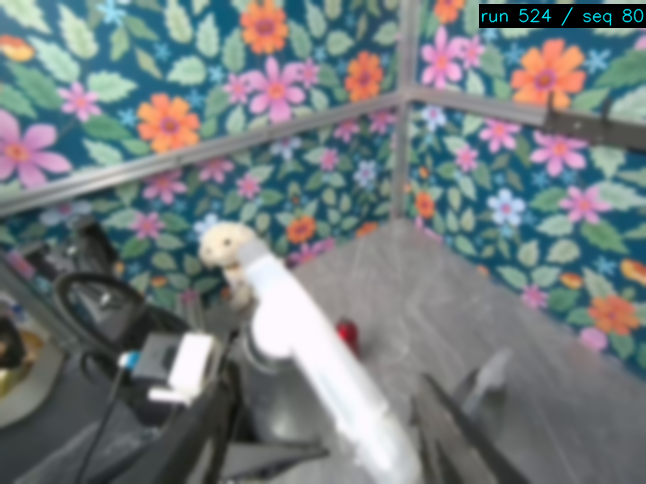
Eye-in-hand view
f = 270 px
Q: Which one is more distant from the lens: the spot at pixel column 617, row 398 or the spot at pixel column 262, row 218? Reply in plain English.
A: I'd go with the spot at pixel column 262, row 218.
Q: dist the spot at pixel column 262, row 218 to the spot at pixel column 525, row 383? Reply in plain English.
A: Roughly 692 mm.
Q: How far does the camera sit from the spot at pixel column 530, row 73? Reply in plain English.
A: Close to 527 mm.
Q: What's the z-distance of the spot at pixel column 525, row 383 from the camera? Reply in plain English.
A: About 542 mm.
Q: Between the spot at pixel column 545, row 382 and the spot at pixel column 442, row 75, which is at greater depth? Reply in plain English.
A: The spot at pixel column 442, row 75 is deeper.
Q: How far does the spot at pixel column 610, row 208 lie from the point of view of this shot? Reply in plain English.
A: Roughly 500 mm from the viewpoint.
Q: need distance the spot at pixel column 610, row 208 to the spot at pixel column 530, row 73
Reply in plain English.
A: Close to 270 mm.
